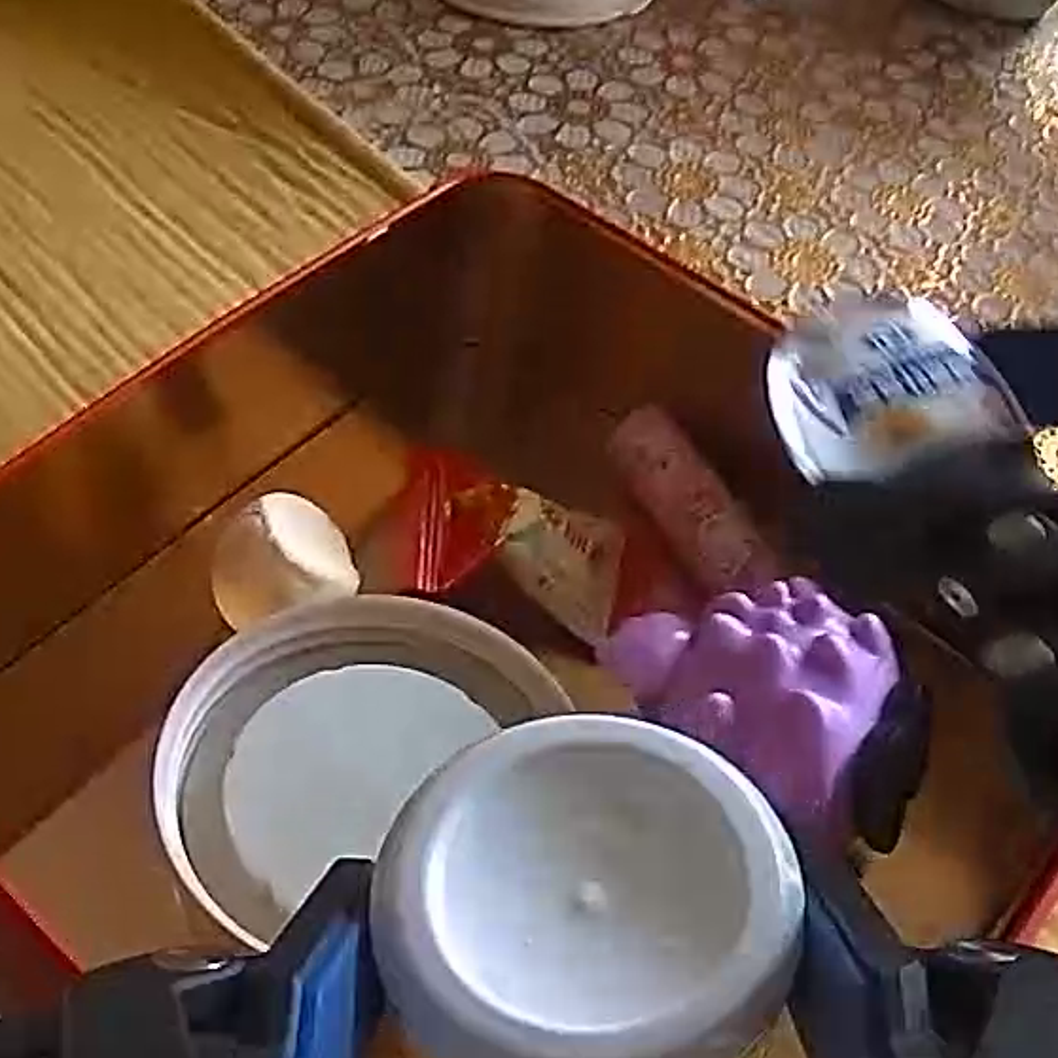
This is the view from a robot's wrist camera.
**Turning the picture 90 degrees clockwise into portrait, which half would hold the cream ball located at (x=284, y=553), the bottom or top?**
Top

**Told to pick the object farther right in the photo, which should the robot choose: the round white lid located at (x=299, y=748) or the white-capped yellow bottle located at (x=602, y=975)?**
The white-capped yellow bottle

**Would you be wrong to say the purple knobbly toy located at (x=763, y=682) is in neither the centre nor the left of the picture?**
No

**If a zoomed-in crop is centered on the round white lid located at (x=299, y=748) and I want it on the small pink tube located at (x=687, y=483) instead, which way do I slide the crop, right or left?**
Right

**With only the camera's flash lighting them and equally reflective surfaces, which should I tell someone will look dimmer, the round white lid located at (x=299, y=748) or the white-capped yellow bottle located at (x=602, y=975)?**
The round white lid

**Assuming they are the same real size, which would fill more of this camera's frame, the round white lid located at (x=299, y=748) or the white-capped yellow bottle located at (x=602, y=975)?**
The white-capped yellow bottle

